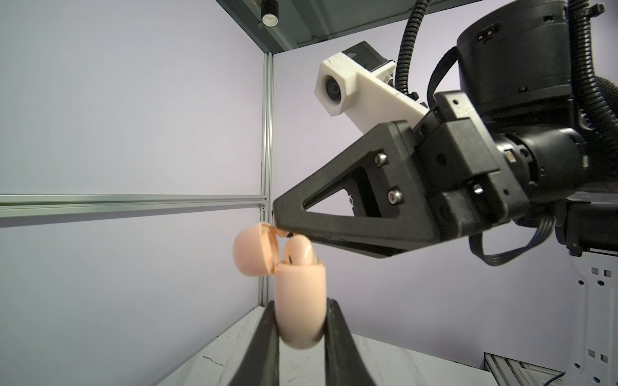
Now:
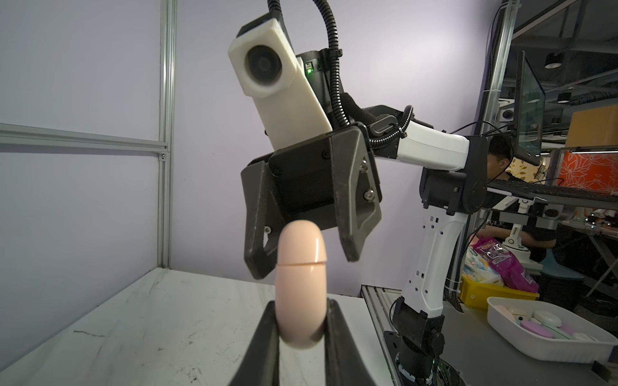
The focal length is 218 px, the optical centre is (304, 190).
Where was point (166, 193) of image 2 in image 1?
hidden
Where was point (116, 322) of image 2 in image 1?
[230, 354]
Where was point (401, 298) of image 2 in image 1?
[554, 381]
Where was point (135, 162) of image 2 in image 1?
[244, 213]
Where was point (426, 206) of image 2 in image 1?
[577, 254]
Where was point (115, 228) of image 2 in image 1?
[230, 268]
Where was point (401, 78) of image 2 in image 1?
hidden
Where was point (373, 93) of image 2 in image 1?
hidden
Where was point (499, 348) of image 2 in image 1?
out of view
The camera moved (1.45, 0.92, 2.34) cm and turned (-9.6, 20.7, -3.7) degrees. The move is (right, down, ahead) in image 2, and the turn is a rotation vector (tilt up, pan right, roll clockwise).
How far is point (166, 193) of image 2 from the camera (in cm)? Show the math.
Same point in image 1: hidden, so can't triangulate
Estimated depth ≈ 76.0 cm
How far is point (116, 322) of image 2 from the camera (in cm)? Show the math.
Same point in image 1: (230, 354)
Lens distortion: small, but non-square pixels can throw off triangulation
Estimated depth ≈ 50.2 cm
